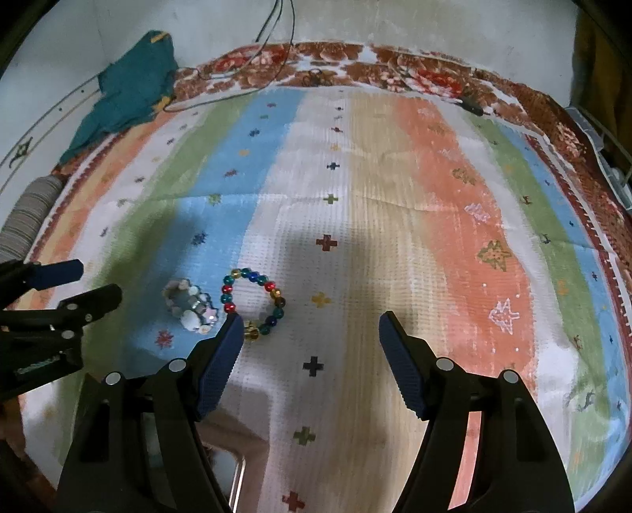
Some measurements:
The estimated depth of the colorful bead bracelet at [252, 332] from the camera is 19.3 cm.
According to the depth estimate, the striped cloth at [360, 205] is 25.9 cm from the camera.
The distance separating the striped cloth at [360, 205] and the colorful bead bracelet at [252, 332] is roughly 17.0 cm.
